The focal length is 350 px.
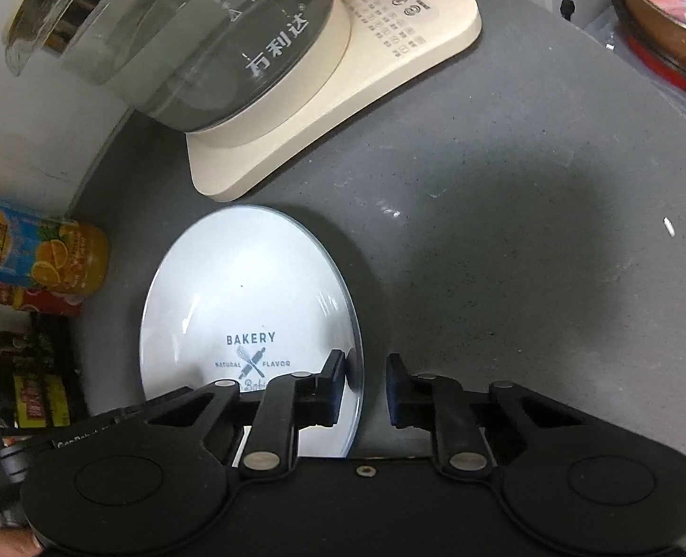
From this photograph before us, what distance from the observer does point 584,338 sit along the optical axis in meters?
0.125

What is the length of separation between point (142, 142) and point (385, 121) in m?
0.259

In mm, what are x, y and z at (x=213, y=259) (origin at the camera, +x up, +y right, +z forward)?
(11, -79, 204)

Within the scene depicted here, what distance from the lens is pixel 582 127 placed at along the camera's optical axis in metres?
0.135

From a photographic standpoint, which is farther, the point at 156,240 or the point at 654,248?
the point at 156,240

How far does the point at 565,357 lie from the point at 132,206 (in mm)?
382

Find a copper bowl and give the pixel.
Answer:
[676, 25]

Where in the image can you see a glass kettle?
(177, 34)

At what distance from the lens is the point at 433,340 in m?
0.157

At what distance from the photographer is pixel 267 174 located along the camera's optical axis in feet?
0.681

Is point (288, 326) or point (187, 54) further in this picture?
point (288, 326)

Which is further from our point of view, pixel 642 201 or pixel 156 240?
pixel 156 240

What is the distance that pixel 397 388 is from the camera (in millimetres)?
99

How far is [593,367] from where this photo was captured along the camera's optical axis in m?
0.120

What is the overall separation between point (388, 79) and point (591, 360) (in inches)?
6.84

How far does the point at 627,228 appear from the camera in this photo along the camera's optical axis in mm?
120

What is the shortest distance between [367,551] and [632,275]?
15.3 cm

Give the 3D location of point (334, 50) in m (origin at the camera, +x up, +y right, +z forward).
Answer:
(0.129, -0.006, 0.169)

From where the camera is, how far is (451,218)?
0.531 ft
